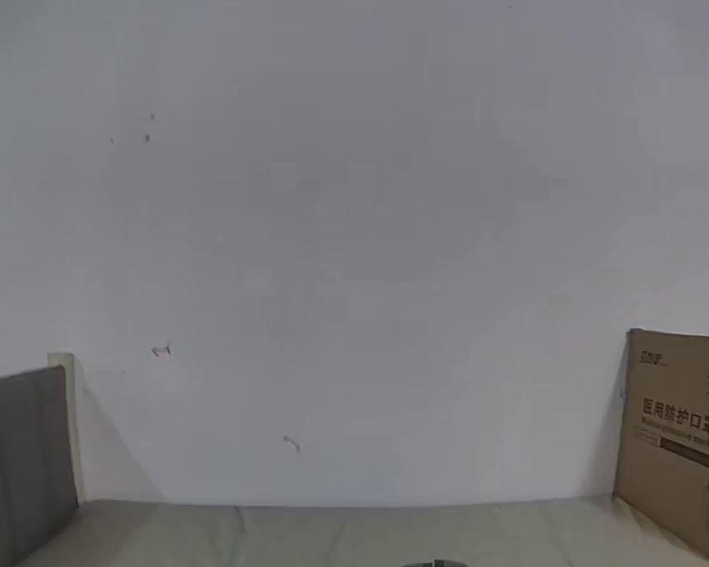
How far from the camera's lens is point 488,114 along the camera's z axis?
1195mm

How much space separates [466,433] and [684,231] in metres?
0.916

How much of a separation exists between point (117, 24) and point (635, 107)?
155.6 centimetres

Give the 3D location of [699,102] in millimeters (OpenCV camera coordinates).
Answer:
(1115, -682, 1230)

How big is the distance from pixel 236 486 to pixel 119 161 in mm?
892

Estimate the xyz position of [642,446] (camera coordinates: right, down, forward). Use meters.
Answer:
(0.771, 0.417, 1.031)

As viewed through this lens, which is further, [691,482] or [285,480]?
[285,480]

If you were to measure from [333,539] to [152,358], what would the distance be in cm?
61.9

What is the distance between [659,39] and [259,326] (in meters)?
1.565

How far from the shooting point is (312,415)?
1110 mm

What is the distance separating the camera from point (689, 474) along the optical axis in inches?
32.38

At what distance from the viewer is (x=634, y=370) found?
3.707ft

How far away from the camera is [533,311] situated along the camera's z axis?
1.161 metres

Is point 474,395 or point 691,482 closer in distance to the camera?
point 691,482

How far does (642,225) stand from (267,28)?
1.192m

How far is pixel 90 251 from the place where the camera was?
111.3 cm

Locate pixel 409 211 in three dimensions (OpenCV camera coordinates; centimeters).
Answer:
(13.3, -18.2, 116.3)

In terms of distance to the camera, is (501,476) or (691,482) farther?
(501,476)

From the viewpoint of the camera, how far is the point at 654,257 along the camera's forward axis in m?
1.180

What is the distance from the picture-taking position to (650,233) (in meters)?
1.186

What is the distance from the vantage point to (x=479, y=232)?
1169 mm
